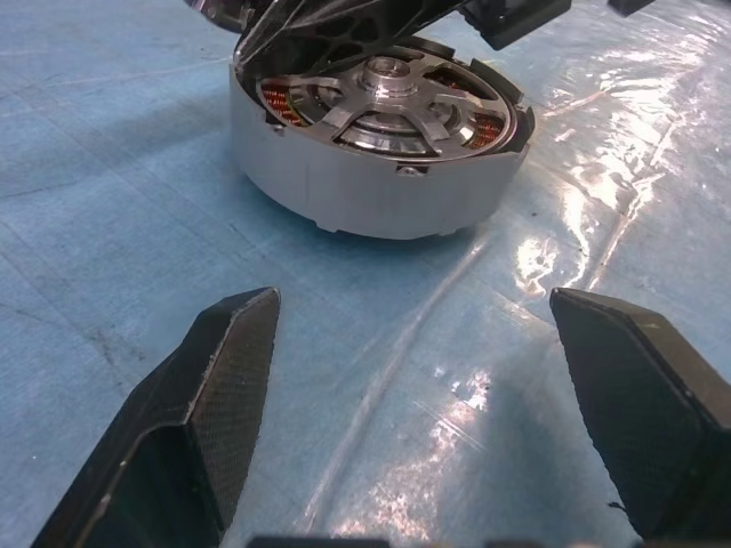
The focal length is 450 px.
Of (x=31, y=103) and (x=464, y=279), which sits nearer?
(x=464, y=279)

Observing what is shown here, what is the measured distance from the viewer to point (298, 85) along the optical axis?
0.411 ft

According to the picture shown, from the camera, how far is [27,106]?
15.1 cm

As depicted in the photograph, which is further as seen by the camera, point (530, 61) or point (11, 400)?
point (530, 61)

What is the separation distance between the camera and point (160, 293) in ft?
0.36

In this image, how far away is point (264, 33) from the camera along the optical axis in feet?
0.38

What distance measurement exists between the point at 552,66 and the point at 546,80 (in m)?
0.03

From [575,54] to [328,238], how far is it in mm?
267

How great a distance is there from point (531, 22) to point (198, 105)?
0.12m

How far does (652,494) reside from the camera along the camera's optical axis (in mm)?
67

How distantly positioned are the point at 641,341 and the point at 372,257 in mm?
75

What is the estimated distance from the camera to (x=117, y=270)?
0.366ft

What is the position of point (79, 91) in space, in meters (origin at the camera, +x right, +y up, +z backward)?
(-0.105, 0.067, -0.163)

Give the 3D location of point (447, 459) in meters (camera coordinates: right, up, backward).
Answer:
(0.017, -0.039, -0.094)

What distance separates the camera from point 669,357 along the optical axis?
0.07 metres

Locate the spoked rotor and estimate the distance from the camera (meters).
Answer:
(393, 101), 0.127 meters

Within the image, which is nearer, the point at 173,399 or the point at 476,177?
the point at 173,399

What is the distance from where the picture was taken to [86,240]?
0.12 meters
